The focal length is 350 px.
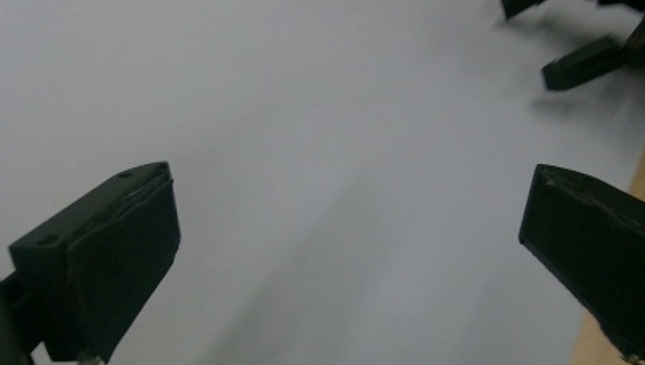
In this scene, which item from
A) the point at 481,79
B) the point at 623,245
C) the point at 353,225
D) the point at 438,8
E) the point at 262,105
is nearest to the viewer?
the point at 623,245

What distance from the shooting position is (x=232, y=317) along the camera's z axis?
0.487ft

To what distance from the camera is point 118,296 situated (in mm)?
67

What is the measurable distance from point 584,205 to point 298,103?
0.169m

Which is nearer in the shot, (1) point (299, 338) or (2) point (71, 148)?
(1) point (299, 338)

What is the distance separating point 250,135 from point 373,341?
0.125 metres

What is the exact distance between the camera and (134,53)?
22.3 centimetres

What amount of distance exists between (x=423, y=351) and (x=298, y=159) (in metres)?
0.112

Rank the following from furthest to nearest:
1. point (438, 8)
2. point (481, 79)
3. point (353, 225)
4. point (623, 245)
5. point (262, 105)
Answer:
point (438, 8) > point (481, 79) > point (262, 105) > point (353, 225) > point (623, 245)

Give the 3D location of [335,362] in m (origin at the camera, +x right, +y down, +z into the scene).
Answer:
(0.005, 0.075, 0.144)

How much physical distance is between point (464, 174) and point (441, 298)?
76 millimetres

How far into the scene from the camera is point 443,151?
209mm

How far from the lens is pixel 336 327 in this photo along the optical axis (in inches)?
5.95

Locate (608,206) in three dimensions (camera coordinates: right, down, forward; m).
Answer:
(0.056, 0.005, 0.067)

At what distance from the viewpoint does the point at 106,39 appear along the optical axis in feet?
0.745

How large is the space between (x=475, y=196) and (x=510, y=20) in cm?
19.1

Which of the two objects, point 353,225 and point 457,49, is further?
point 457,49

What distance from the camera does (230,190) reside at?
0.180 metres

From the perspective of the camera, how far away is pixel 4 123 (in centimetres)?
18.6

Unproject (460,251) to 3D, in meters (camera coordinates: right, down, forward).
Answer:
(0.071, 0.035, 0.177)

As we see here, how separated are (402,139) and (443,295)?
0.304ft

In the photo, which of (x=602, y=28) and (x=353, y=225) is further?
(x=602, y=28)

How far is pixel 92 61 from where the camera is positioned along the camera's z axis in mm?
216
